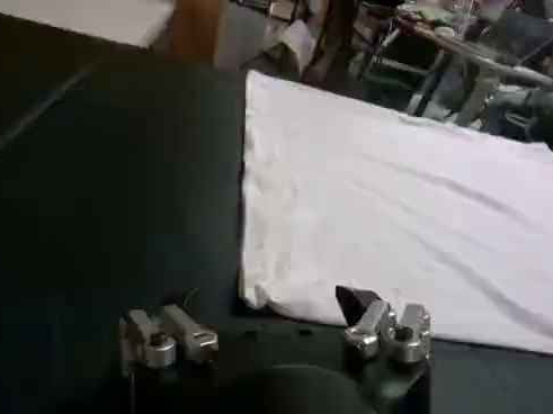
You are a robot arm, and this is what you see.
Prompt: distance camera the surface at column 511, row 277
Round it. Spell it out.
Response: thirty-five centimetres

Prompt: What depth would a depth sensor at the camera report for the surface at column 447, row 330? Round it. Spell it out.
Response: twenty-eight centimetres

Prompt: What is the direct line distance between the surface at column 320, row 323 and the surface at column 501, row 100? Round it. Spell it out.
Response: two hundred twenty-nine centimetres

Prompt: Is the surface at column 132, row 136 out past 90 centimetres from the camera? Reply YES or NO.
Response: NO

Prompt: is the camera less than 50 centimetres away from the surface at column 484, row 299
Reply YES or NO.
Response: YES

Prompt: I need to know: is the surface at column 320, row 323 over 20 centimetres from the camera? Reply YES or NO.
Response: YES

Prompt: Pick the farther one: the surface at column 9, row 246 or the surface at column 501, row 100.
Response: the surface at column 501, row 100

